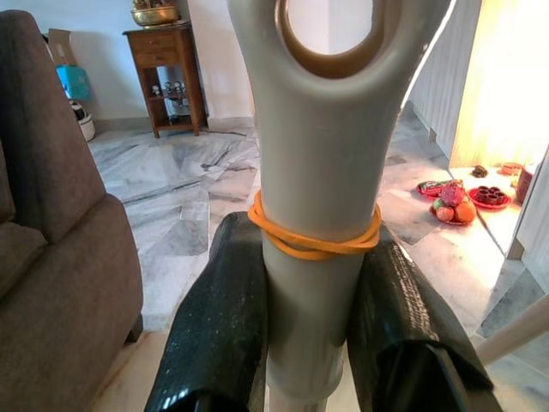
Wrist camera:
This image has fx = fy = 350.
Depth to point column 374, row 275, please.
7.3 centimetres
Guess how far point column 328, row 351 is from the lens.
8.3 centimetres
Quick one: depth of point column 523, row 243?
111.5 centimetres
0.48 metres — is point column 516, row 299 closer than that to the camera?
No
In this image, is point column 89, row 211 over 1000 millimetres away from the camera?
No
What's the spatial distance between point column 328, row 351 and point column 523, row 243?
129.5 centimetres
